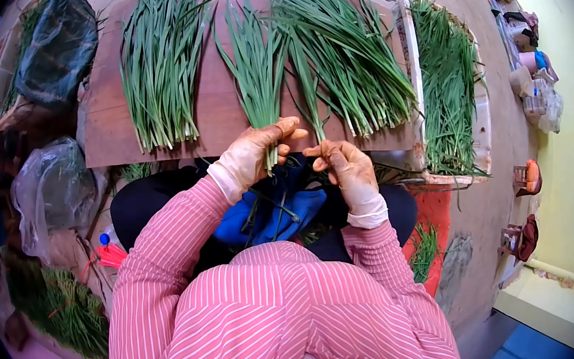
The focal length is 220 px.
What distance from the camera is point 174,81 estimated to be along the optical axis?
0.316 m

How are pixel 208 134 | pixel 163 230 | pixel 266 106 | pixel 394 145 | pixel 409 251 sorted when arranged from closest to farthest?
pixel 163 230, pixel 266 106, pixel 208 134, pixel 394 145, pixel 409 251

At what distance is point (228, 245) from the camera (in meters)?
0.556

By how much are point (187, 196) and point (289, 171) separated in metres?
0.414

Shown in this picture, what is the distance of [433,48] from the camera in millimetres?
518

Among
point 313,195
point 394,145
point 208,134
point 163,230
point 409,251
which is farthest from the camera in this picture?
point 409,251

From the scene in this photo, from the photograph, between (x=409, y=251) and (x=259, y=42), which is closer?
(x=259, y=42)

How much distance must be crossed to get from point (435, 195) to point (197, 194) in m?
1.147

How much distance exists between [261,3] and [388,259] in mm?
567

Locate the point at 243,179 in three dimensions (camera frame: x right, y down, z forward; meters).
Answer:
(-0.060, 0.000, 0.303)

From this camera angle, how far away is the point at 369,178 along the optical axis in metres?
0.296

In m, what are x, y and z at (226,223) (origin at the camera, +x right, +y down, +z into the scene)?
(-0.155, 0.112, 0.540)

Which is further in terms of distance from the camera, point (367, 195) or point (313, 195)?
point (313, 195)

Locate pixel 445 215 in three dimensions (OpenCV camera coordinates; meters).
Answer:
(0.886, 0.205, 0.993)

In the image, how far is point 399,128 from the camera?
0.470 m

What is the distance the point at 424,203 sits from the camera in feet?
3.160

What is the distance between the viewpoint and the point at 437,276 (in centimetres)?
99.5

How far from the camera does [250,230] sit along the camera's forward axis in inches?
21.39

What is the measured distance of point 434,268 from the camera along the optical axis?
1.016 m

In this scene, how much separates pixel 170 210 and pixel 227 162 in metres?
0.105

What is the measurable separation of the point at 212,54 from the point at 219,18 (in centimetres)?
9.5

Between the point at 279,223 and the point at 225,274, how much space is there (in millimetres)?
212
